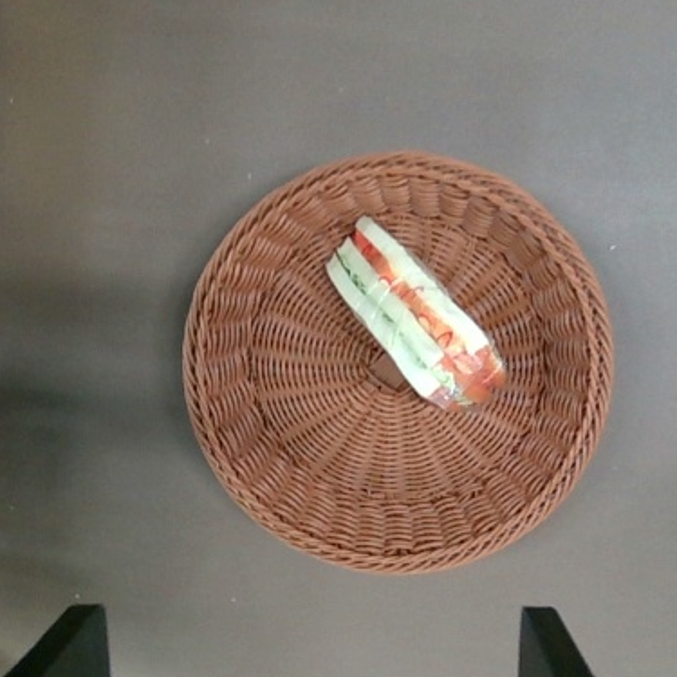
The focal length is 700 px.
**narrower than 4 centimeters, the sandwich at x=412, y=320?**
no

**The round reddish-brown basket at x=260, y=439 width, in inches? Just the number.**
11.8

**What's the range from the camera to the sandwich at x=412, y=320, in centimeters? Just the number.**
42.7

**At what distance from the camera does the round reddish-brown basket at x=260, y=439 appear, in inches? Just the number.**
21.3

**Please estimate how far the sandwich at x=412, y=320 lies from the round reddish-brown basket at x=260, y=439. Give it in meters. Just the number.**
0.177

